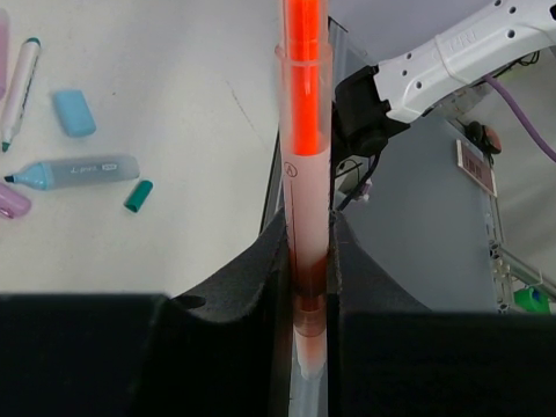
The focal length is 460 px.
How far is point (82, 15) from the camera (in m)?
0.448
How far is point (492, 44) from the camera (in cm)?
42.4
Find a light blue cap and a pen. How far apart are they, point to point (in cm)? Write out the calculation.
Light blue cap: at (71, 105), depth ≈ 39.5 cm
Pen: at (22, 79), depth ≈ 37.8 cm
Difference in the image plane ≈ 3.8 cm
Depth difference = 39.5 − 37.8 = 1.7 cm
Total distance = √(difference in the image plane² + depth difference²) = √(3.8² + 1.7²) = 4.2 cm
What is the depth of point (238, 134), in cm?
53.7
